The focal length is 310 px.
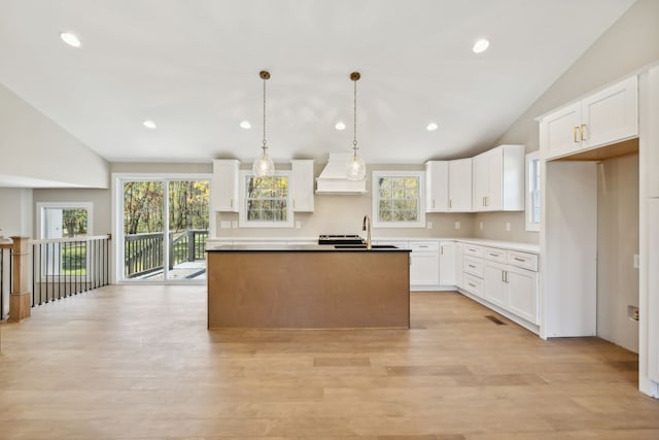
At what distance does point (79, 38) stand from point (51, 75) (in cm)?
89

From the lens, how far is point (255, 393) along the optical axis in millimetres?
2217

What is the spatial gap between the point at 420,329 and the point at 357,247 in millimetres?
1180

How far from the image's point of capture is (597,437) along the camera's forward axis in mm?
1786

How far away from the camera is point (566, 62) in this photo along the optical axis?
11.7ft

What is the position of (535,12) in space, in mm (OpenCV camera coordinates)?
(1936, -1941, 2932)

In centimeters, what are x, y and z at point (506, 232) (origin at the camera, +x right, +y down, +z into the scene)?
(278, 19, 491)

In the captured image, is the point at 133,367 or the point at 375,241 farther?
the point at 375,241

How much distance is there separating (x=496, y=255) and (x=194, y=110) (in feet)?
14.8

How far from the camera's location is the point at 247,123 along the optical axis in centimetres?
463

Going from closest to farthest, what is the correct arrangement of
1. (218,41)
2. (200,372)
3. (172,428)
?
(172,428)
(200,372)
(218,41)

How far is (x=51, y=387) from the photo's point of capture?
89.6 inches

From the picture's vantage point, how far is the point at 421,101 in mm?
4176

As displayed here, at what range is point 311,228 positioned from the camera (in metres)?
5.87

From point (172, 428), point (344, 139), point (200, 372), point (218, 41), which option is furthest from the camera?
point (344, 139)

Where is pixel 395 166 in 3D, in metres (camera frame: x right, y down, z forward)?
(1.26, -1.02, 5.93)

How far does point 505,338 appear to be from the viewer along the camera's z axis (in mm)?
3244

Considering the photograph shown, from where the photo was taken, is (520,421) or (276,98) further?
(276,98)

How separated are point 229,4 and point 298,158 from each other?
2995 mm

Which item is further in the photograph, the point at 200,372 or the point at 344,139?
the point at 344,139

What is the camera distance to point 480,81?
378 centimetres

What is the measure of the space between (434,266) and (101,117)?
5550mm

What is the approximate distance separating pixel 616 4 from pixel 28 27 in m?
5.59
